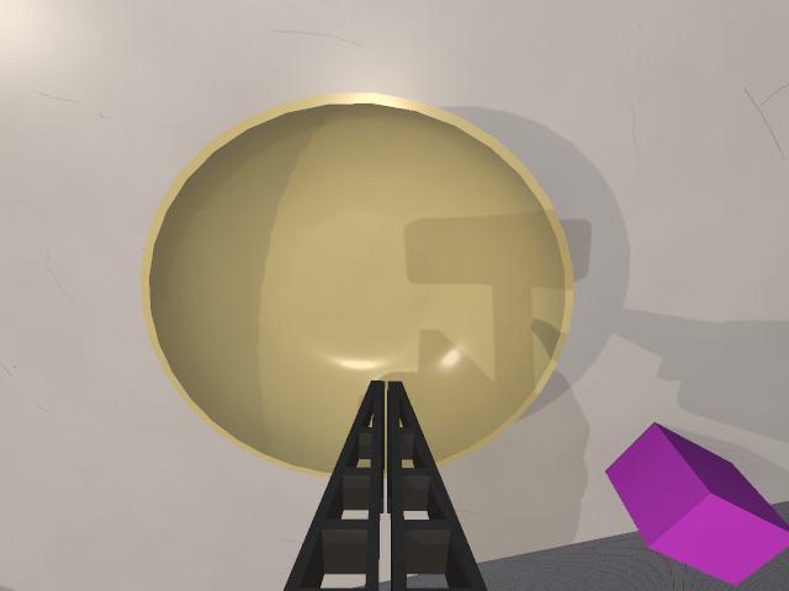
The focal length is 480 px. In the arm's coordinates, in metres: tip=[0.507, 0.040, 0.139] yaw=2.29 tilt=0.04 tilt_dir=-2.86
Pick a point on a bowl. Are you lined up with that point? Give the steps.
Bowl: pixel (355, 278)
Going straight down, the gripper lands at: (382, 263)
Error right in the image ≈ -0.012 m
Error up in the image ≈ -0.007 m
Image right, in the arm's axes = (cos(yaw), sin(yaw)) = (cos(2.29), sin(2.29)) = (-0.659, 0.752)
Image up, in the arm's axes = (-sin(yaw), cos(yaw)) = (-0.752, -0.659)
Move = error right · image right + error up · image up = -0.012 · (-0.659, 0.752) + (-0.007) · (-0.752, -0.659) = (0.013, -0.004) m
Target = tip + move = (0.507, 0.040) + (0.013, -0.004) = (0.520, 0.036) m
Length of the move = √(0.013² + (-0.004)²) = 0.014 m
Lined up (within 0.02 m)? 0.014 < 0.02, so yes
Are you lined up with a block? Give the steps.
Block: pixel (697, 506)
Going straight down, the gripper lands at: (382, 263)
Error right in the image ≈ 0.143 m
Error up in the image ≈ -0.099 m
Image right, in the arm's axes = (cos(yaw), sin(yaw)) = (cos(2.29), sin(2.29)) = (-0.659, 0.752)
Image up, in the arm's axes = (-sin(yaw), cos(yaw)) = (-0.752, -0.659)
Move = error right · image right + error up · image up = 0.143 · (-0.659, 0.752) + (-0.099) · (-0.752, -0.659) = (-0.020, 0.173) m
Target = tip + move = (0.507, 0.040) + (-0.020, 0.173) = (0.487, 0.213) m
Length of the move = √((-0.020)² + 0.173²) = 0.174 m
Lined up (within 0.02 m)? 0.174 ≥ 0.02, so no
